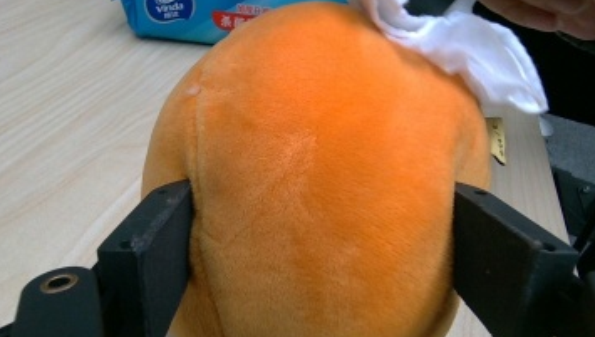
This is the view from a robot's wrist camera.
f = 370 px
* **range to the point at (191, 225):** 3 in.
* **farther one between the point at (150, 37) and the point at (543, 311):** The point at (150, 37).
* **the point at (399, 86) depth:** 4 in.
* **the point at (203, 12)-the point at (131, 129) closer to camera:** The point at (131, 129).
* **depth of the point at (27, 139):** 8 in.
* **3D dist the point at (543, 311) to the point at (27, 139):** 9 in.
